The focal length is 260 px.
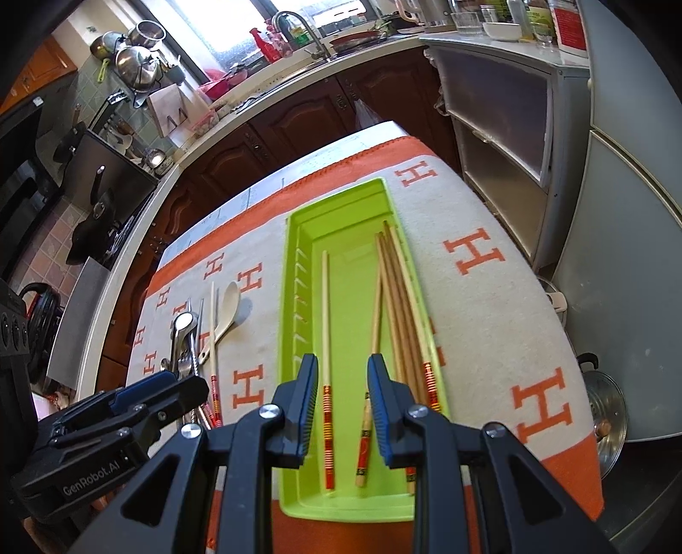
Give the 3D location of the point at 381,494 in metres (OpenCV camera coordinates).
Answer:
(0.029, 0.150, 0.150)

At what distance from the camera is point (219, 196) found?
1.008m

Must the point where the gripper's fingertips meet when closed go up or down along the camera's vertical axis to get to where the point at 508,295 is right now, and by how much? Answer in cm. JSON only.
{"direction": "up", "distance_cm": 3.5}

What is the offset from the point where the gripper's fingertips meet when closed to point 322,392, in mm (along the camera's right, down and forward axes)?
(-18, 50, 85)

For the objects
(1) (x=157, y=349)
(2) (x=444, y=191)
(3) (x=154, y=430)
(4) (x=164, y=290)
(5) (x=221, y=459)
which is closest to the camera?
(5) (x=221, y=459)

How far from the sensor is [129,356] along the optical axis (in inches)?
19.03

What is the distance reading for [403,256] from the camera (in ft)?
0.801

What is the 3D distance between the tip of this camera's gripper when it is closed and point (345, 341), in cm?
10.3

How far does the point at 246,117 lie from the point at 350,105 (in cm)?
39.1

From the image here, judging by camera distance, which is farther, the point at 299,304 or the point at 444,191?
the point at 444,191

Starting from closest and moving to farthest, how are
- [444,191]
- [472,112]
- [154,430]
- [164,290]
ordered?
[154,430], [444,191], [164,290], [472,112]

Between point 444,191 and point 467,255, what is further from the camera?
point 444,191

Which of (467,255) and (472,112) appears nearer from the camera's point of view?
(467,255)

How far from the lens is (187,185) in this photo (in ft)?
2.883

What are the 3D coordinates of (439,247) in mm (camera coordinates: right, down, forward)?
(95, -45, 239)

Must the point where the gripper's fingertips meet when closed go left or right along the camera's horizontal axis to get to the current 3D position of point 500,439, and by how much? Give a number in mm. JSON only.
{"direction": "right", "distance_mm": 48}

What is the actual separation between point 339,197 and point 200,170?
94.3cm

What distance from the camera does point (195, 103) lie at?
943 mm

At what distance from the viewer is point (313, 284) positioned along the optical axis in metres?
0.281

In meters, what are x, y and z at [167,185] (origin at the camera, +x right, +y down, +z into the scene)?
(-0.649, -0.404, 0.749)

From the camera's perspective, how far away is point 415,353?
0.193 m

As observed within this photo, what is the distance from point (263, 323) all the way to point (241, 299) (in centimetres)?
6.3

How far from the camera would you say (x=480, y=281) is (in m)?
0.205

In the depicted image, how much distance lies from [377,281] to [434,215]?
100 mm

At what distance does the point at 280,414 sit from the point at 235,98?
157.7 centimetres

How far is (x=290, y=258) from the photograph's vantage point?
26.0 cm

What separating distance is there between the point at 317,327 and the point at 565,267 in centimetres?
70.2
